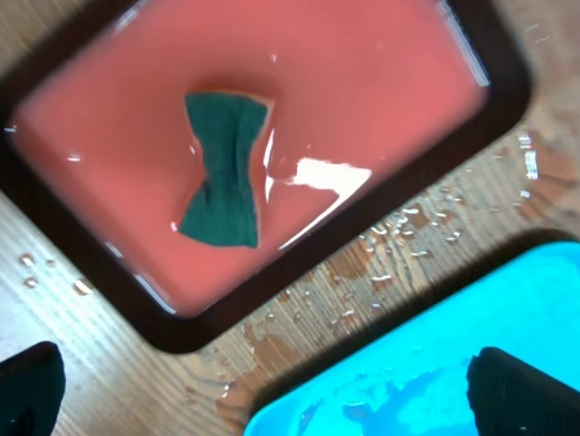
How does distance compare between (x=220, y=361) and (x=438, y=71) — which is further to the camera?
(x=220, y=361)

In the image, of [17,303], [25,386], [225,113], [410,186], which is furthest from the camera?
[17,303]

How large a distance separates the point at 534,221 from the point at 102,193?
291 millimetres

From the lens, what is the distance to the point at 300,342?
1.017ft

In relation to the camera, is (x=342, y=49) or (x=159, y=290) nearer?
(x=342, y=49)

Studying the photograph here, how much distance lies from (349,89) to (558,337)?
0.248 meters

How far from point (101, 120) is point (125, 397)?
0.204 m

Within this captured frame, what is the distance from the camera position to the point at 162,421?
0.318m

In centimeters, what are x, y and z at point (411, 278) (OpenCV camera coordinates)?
(8.6, 4.3, 30.4)

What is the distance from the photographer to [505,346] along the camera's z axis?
1.067 feet

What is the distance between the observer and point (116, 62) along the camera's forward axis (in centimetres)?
23.7

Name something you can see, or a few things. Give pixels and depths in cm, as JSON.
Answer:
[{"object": "dark-rimmed red tray", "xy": [370, 100], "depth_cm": 25.9}, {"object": "dark green sponge", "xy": [225, 167], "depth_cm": 23.9}]

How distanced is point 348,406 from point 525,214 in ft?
0.631

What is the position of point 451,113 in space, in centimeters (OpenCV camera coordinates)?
(10.0, -6.5, 26.6)

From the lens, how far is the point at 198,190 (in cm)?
25.0

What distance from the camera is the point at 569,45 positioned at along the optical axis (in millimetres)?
268

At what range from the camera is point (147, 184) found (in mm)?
258

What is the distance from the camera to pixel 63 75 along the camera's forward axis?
0.235 m
